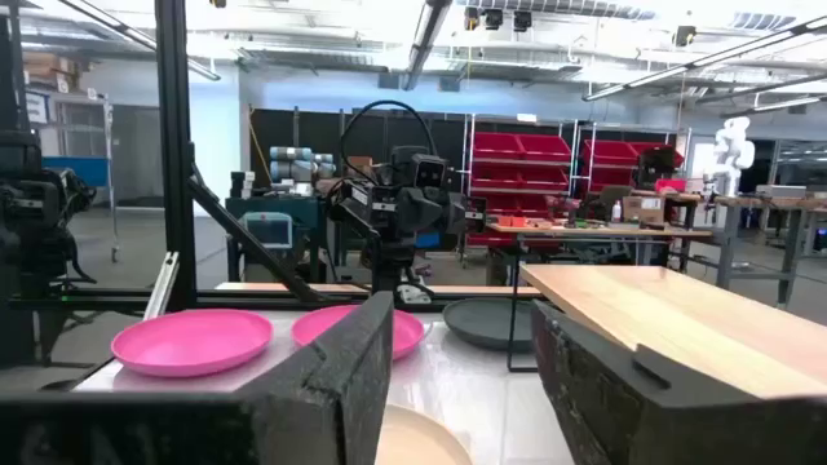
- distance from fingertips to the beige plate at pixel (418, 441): 32 cm
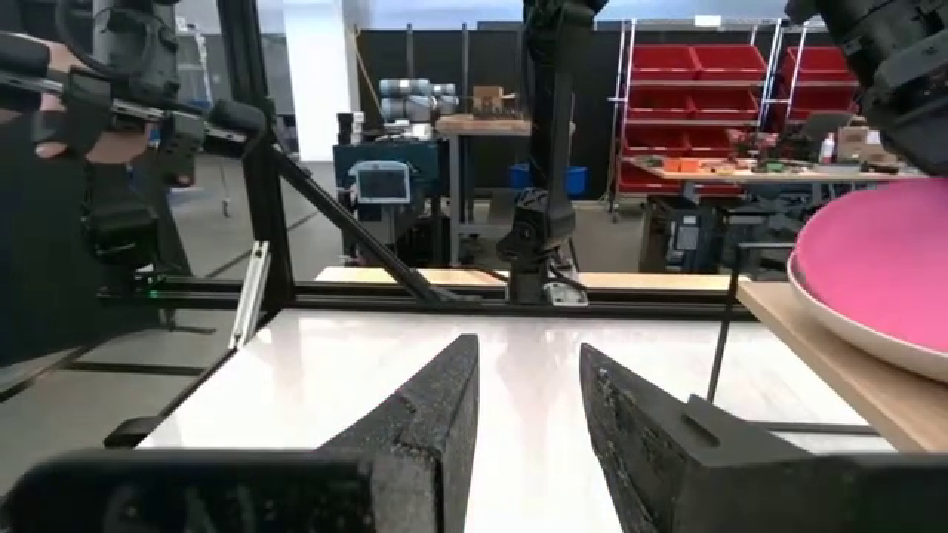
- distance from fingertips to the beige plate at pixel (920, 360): 26 cm
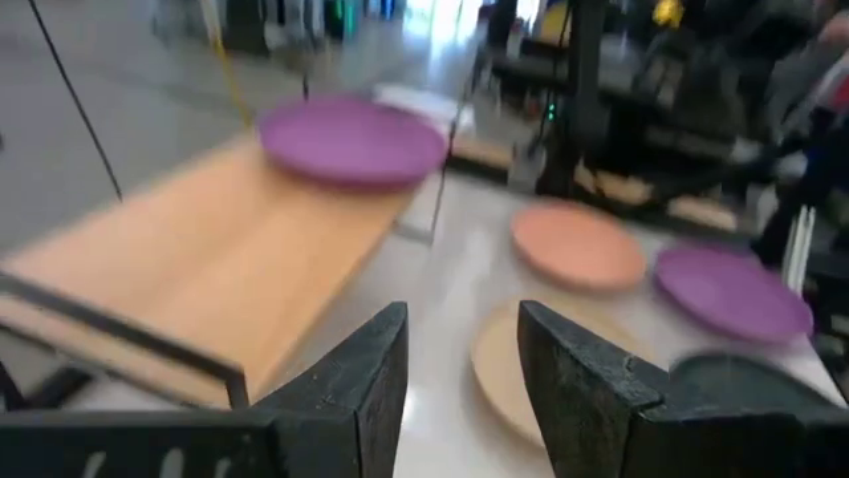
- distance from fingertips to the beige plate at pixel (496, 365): 34 cm
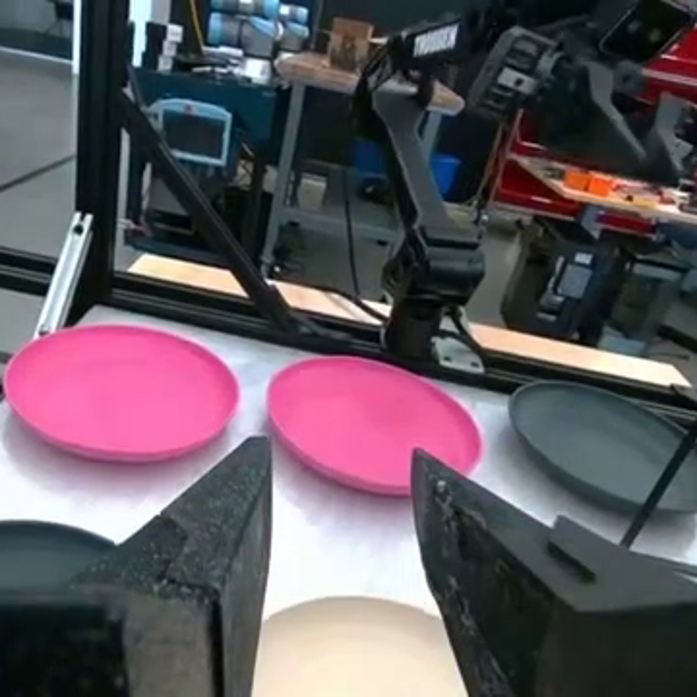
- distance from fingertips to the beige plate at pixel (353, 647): 30 cm
